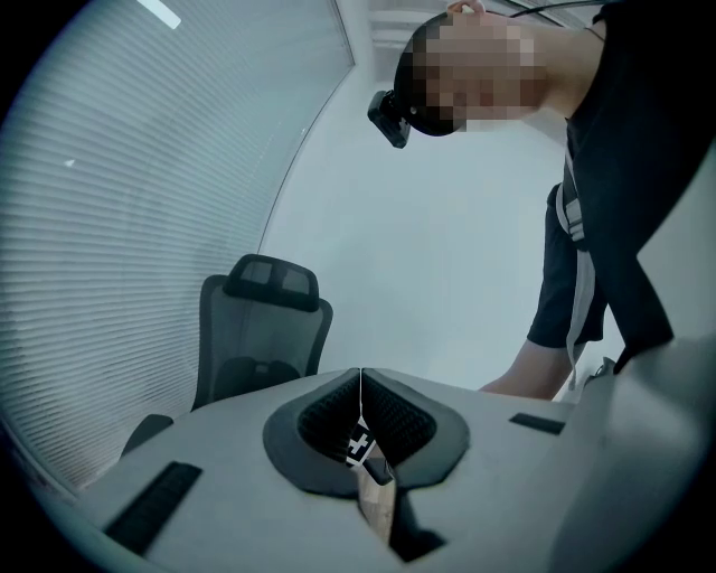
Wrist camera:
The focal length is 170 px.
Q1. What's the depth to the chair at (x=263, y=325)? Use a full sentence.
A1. The camera is separated from the chair at (x=263, y=325) by 60.0 cm.

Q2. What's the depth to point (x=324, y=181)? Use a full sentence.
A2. The camera is separated from point (x=324, y=181) by 97.0 cm.

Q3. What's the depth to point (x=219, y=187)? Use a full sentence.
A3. The camera is separated from point (x=219, y=187) by 46.6 cm.

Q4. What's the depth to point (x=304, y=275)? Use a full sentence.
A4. The camera is separated from point (x=304, y=275) by 67.7 cm.

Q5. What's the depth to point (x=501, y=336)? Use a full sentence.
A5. The camera is separated from point (x=501, y=336) by 76.5 cm.

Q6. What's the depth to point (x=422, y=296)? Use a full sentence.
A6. The camera is separated from point (x=422, y=296) by 85.9 cm.

